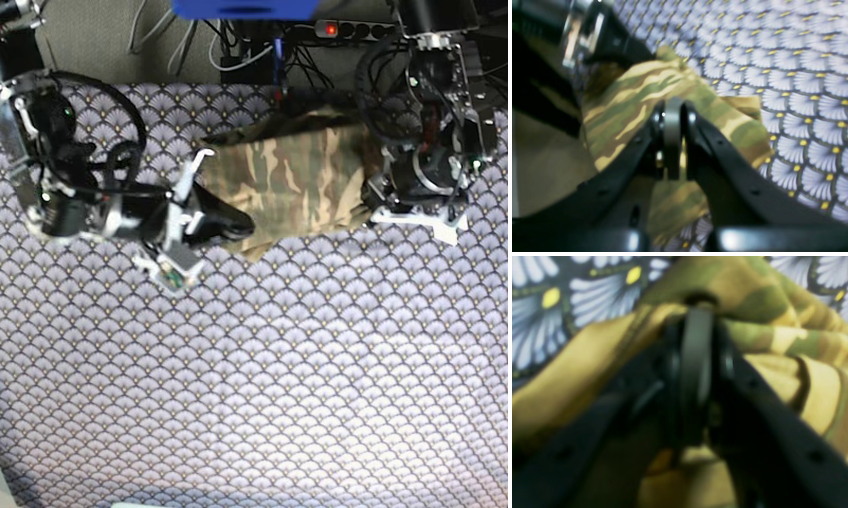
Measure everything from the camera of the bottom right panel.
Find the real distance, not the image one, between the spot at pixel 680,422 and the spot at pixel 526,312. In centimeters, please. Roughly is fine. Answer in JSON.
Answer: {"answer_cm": 6}
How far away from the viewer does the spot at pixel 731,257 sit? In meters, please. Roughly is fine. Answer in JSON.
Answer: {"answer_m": 0.11}
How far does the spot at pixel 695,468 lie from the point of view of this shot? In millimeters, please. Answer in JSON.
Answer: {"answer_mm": 121}
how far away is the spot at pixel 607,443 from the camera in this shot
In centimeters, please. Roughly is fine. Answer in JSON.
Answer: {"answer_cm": 7}
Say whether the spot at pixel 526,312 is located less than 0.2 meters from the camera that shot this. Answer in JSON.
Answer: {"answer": true}
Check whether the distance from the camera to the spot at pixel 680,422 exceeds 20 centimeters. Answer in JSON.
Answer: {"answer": false}
